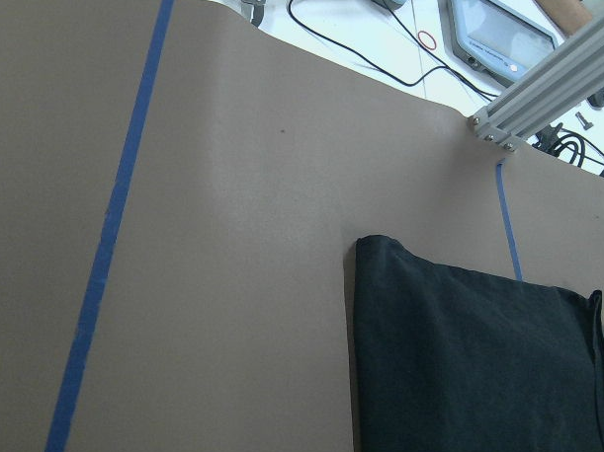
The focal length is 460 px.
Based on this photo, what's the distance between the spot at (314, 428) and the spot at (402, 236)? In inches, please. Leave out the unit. 7.6
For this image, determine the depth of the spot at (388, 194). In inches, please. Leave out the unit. 17.5
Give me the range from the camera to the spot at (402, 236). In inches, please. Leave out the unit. 16.9
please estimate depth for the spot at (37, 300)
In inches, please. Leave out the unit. 10.7
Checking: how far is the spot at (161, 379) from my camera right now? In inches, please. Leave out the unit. 11.2
